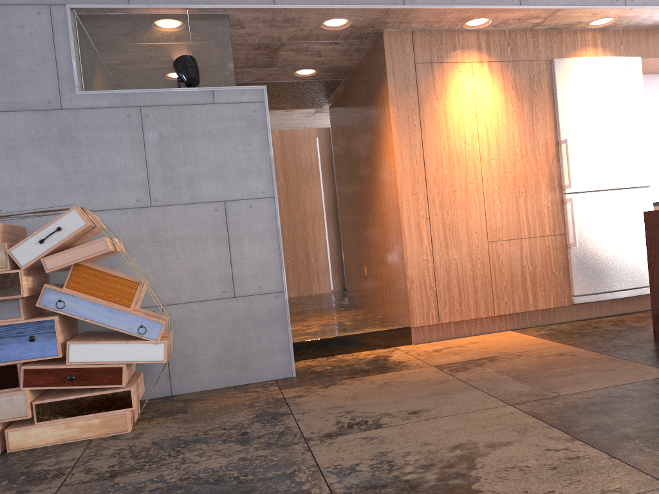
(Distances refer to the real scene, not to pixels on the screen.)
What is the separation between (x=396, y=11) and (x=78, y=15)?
7.62ft

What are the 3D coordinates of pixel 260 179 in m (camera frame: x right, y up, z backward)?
(-0.68, 0.58, -4.14)

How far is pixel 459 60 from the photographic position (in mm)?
5035

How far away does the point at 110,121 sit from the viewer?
3.90 meters

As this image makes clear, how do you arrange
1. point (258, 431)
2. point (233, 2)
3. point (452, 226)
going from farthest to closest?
point (452, 226) → point (233, 2) → point (258, 431)

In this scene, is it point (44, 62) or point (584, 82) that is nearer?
point (44, 62)

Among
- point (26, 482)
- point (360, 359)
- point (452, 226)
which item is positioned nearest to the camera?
point (26, 482)

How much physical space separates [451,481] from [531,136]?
3.83 m

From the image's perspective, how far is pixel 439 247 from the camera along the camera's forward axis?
16.4 feet

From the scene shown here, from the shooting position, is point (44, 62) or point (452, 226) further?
point (452, 226)

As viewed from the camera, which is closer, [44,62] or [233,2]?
[44,62]

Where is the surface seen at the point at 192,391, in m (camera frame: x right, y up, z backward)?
(-1.14, -0.94, -4.04)

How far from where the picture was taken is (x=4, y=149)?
374cm

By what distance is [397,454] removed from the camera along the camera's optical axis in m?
2.50

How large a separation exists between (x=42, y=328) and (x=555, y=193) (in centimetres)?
428

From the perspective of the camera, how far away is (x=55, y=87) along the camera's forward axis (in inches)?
150

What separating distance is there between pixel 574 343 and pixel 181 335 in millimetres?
2938

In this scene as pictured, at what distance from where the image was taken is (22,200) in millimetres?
3773

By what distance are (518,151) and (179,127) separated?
2966 mm

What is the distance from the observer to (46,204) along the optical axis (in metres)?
3.80

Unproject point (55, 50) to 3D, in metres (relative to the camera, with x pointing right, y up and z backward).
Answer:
(-2.00, 1.40, -3.81)

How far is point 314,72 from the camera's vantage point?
5.82 m

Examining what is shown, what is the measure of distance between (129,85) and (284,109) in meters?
3.34
